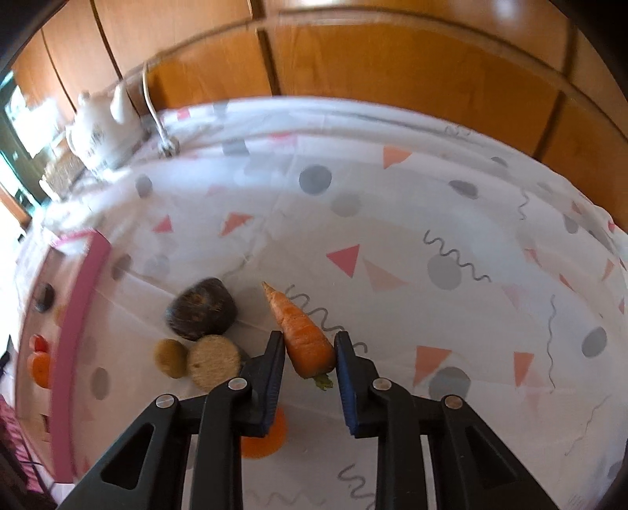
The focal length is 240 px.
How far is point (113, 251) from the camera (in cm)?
20.3
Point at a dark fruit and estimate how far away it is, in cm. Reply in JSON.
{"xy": [203, 310], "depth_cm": 13.7}
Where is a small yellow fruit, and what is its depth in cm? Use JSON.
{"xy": [171, 355], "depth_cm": 13.0}
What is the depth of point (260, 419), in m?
0.07
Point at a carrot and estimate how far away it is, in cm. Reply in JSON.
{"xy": [310, 351], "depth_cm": 10.5}
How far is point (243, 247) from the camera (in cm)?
18.8
